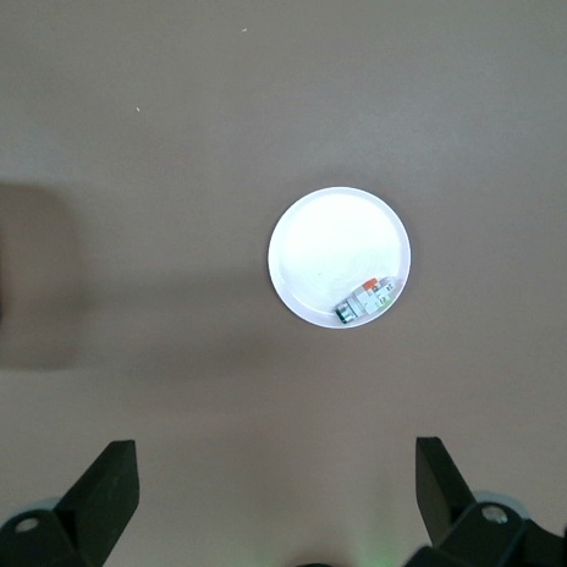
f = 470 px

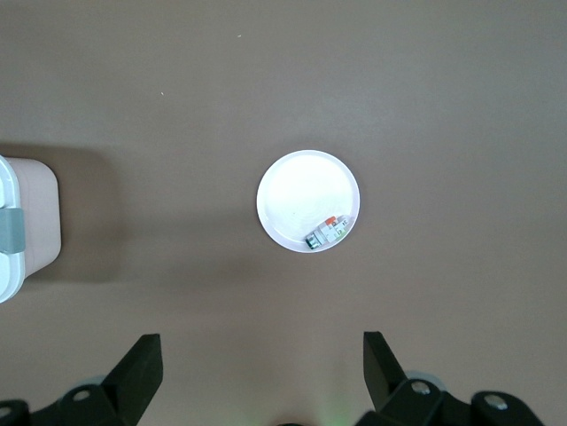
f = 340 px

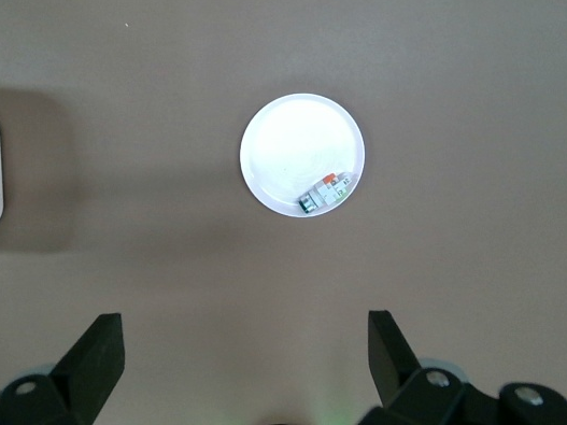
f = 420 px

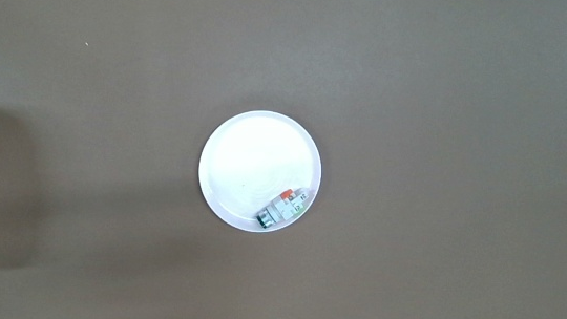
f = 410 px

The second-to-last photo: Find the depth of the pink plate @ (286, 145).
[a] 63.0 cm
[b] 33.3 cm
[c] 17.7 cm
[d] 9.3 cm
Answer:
[a]
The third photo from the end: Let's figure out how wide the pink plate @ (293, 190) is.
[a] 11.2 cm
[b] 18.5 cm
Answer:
[b]
